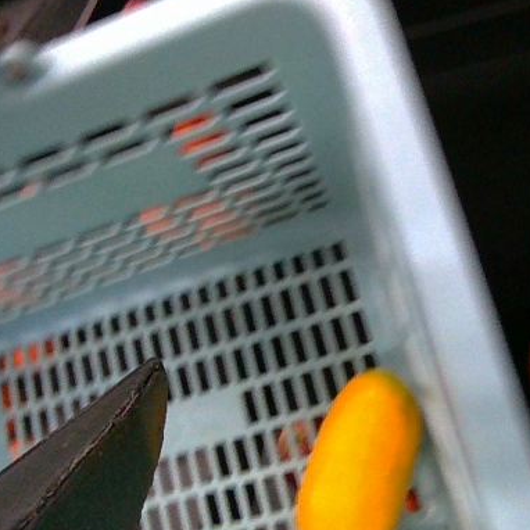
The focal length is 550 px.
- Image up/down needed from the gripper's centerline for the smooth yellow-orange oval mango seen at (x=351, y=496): down
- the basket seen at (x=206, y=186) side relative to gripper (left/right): left
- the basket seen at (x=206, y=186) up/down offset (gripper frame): down: 0.039 m
